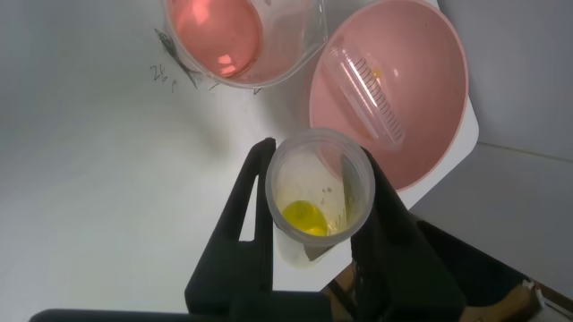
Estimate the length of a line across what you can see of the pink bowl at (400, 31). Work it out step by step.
Actual size ≈ 13.5 cm
Edges: (332, 36), (457, 129)
Apparent size = √((457 - 332)² + (129 - 36)²) = 156 px
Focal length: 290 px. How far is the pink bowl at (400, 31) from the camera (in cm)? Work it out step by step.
Distance from the camera = focal length × actual size / apparent size = 290 × 13.5 / 156 = 25.1 cm
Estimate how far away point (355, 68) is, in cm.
25.5
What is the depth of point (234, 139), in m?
0.259
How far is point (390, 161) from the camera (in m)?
0.271
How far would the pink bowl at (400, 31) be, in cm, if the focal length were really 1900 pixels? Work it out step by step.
Distance from the camera = focal length × actual size / apparent size = 1900 × 13.5 / 156 = 164.4 cm
